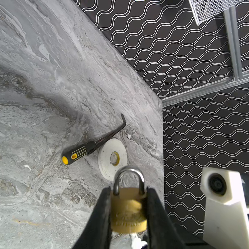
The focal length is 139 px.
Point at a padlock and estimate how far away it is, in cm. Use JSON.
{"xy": [128, 213], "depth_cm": 7.3}
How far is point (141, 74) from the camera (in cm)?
74.3
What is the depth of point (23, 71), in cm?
29.1
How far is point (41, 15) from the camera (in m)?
0.350
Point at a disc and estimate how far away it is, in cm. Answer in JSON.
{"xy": [106, 159], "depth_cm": 41.1}
